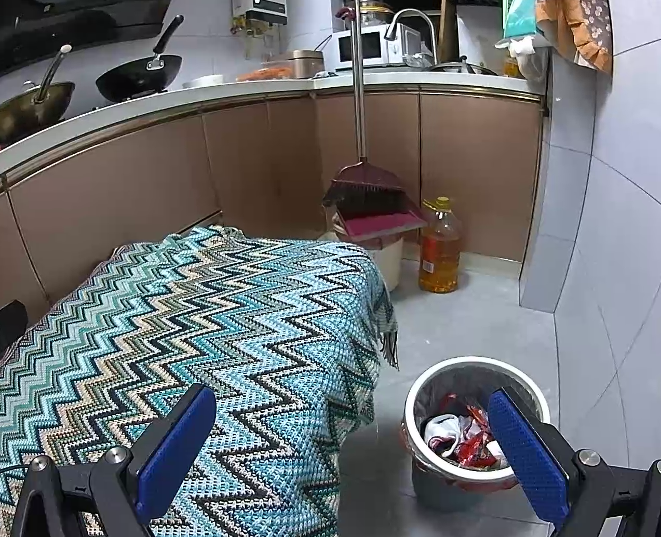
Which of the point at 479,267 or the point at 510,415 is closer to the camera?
the point at 510,415

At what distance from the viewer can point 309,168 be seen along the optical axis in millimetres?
1310

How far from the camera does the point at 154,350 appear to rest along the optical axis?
13.04 inches

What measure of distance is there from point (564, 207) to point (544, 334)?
43.2cm

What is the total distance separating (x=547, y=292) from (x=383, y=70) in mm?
1369

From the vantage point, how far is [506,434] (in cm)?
8.7

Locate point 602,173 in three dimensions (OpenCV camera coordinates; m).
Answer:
(0.707, -0.276, 0.594)

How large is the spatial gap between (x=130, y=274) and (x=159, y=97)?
1.504 ft

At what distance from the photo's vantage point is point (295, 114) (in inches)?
45.35

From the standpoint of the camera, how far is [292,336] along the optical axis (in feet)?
1.091

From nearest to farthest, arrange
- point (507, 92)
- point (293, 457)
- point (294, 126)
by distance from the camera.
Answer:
point (293, 457), point (507, 92), point (294, 126)

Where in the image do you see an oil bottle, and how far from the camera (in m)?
[441, 248], 1.085 m

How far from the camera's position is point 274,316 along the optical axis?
1.203 feet

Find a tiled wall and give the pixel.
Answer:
[657, 253]

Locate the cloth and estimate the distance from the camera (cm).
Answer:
(200,331), 35.5 cm

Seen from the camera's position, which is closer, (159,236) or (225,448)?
(225,448)

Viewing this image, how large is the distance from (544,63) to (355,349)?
0.967 m

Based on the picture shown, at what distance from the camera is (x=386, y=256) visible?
43.04 inches

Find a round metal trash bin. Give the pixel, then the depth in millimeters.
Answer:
[475, 440], 448 millimeters

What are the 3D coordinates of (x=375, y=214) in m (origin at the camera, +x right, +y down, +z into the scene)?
(0.153, -0.185, 1.082)

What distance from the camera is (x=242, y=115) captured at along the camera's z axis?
92.4 cm
